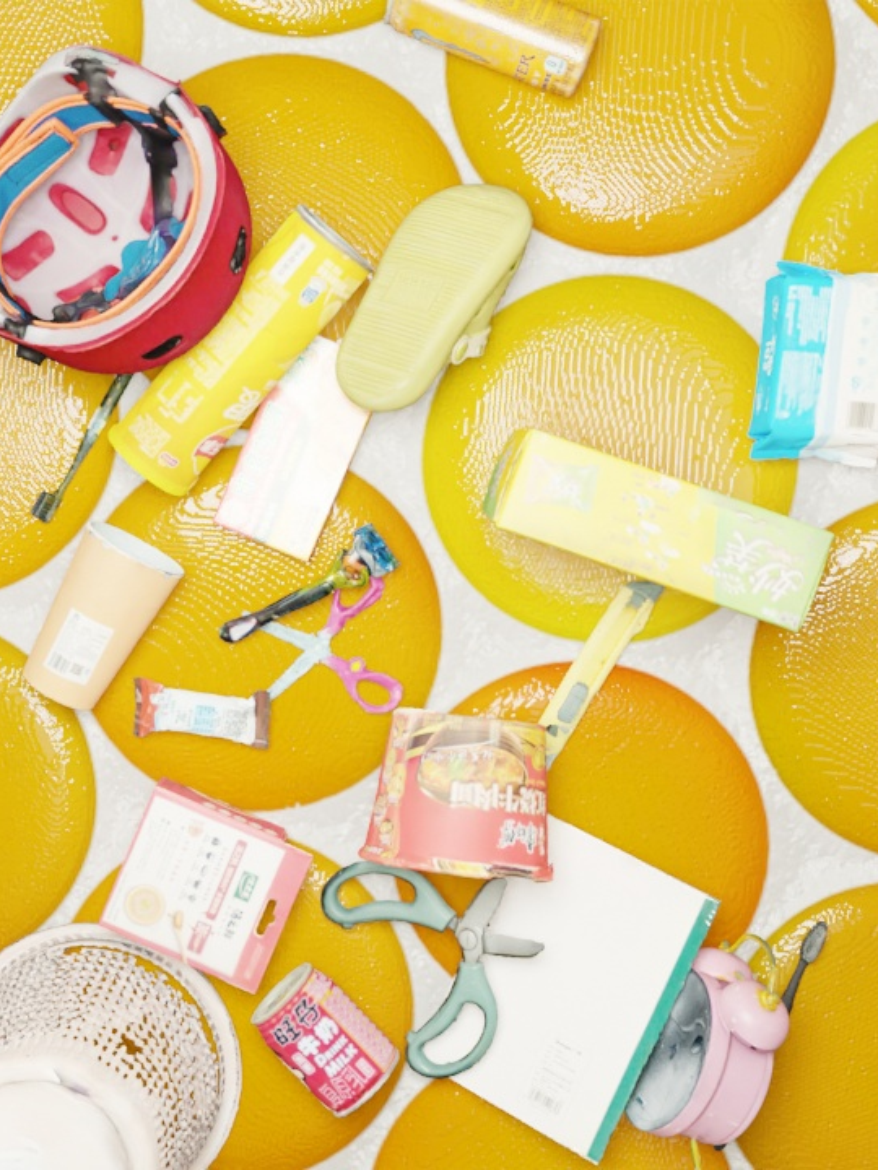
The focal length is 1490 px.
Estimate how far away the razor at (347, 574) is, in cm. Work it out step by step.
Opposite edges: (225, 642), (379, 532)
Real span across the line of sight: about 13.7 cm
Span in pixels = sqrt((379 - 225)^2 + (642 - 532)^2) = 189 px
Depth = focal length * real span / span in pixels = 1490 * 13.7 / 189 = 108.0 cm
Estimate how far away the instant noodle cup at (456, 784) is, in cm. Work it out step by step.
Opposite edges: (360, 851), (548, 851)
Real span across the line of sight: about 13.2 cm
Span in pixels = 548 - 360 = 188 px
Depth = focal length * real span / span in pixels = 1490 * 13.2 / 188 = 104.6 cm
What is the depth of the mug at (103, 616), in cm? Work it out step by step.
Opposite edges: (141, 539), (56, 702)
Real span across the line of sight: about 13.3 cm
Span in pixels = sqrt((141 - 56)^2 + (702 - 539)^2) = 184 px
Depth = focal length * real span / span in pixels = 1490 * 13.3 / 184 = 107.7 cm
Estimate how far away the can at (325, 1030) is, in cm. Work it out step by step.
Opposite edges: (273, 986), (374, 1093)
Real span across the line of sight: about 10.8 cm
Span in pixels = sqrt((374 - 273)^2 + (1093 - 986)^2) = 147 px
Depth = focal length * real span / span in pixels = 1490 * 10.8 / 147 = 109.5 cm
